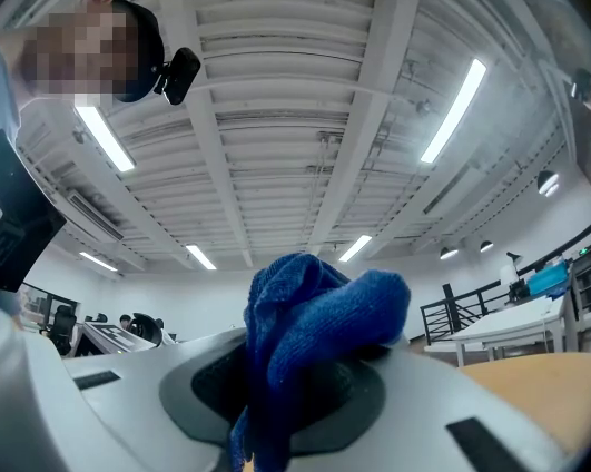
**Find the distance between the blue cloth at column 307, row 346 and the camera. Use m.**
The camera is 0.07m from the blue cloth at column 307, row 346.

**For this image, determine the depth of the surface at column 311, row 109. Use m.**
Roughly 1.49m from the viewpoint.

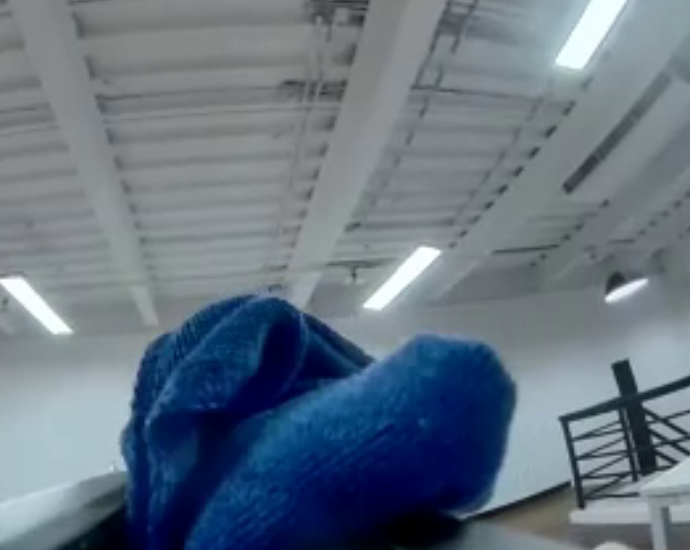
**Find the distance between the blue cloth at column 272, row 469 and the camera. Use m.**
The camera is 0.07m from the blue cloth at column 272, row 469.

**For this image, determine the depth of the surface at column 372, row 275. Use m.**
Roughly 4.20m from the viewpoint.

